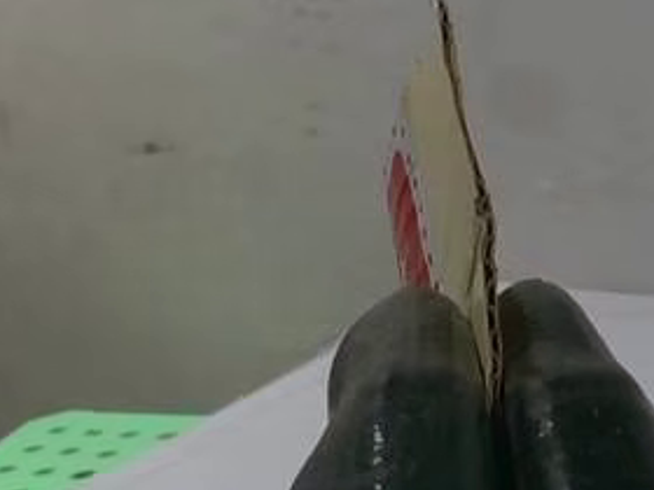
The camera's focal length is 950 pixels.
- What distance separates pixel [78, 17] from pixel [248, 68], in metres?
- The distance is about 0.225 m.
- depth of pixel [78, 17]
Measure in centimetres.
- Around 102.7 cm.
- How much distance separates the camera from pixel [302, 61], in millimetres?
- 894 mm from the camera.
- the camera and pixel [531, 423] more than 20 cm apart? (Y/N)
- N.
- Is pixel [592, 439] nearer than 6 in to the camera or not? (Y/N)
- Y.
